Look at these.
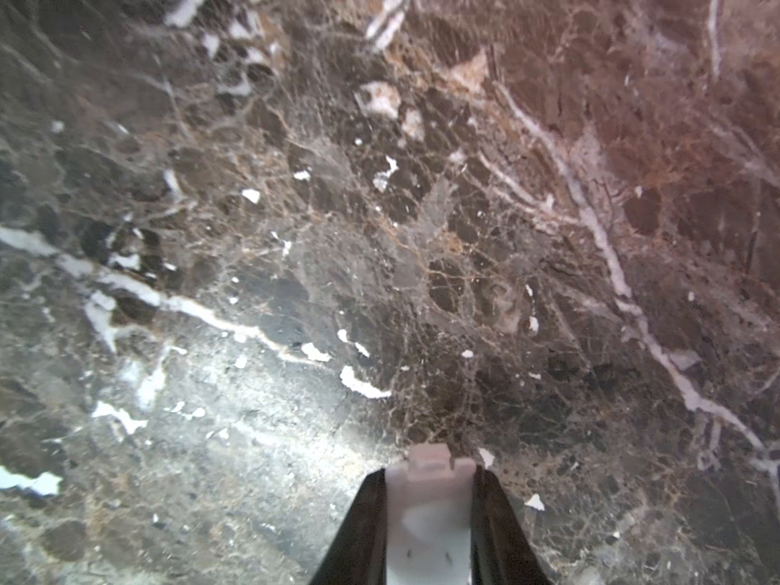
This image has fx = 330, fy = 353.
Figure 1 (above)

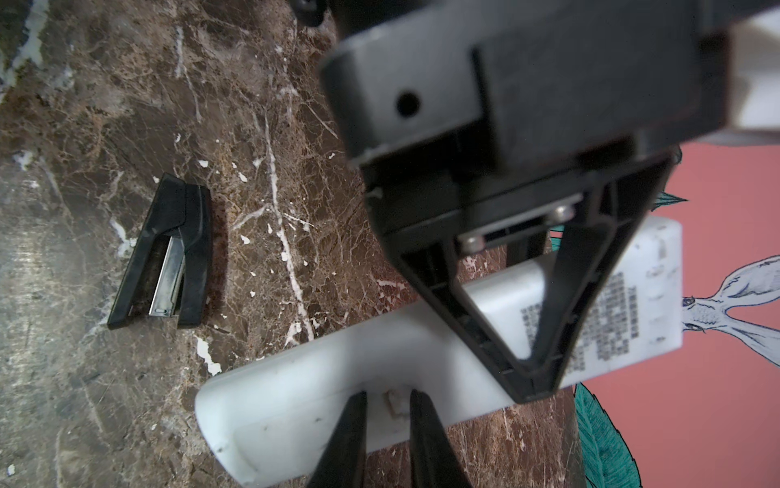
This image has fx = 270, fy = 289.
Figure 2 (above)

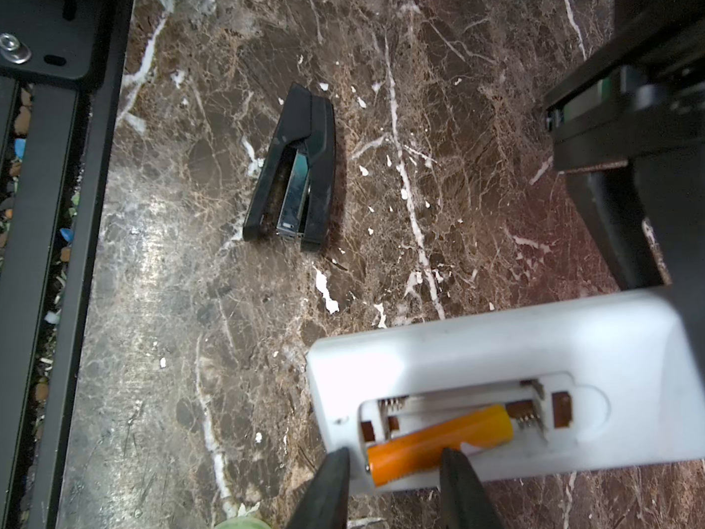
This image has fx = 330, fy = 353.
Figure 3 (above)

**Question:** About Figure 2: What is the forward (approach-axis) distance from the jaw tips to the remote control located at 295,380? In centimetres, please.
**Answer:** 0.7 centimetres.

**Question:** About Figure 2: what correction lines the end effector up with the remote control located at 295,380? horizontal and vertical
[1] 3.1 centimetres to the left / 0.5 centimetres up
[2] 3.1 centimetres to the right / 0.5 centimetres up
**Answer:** [1]

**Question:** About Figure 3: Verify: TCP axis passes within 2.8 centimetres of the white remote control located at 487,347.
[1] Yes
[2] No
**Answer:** [2]

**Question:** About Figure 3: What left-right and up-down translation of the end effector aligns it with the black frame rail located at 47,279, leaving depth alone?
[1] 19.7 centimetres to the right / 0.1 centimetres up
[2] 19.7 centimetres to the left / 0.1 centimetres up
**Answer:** [2]

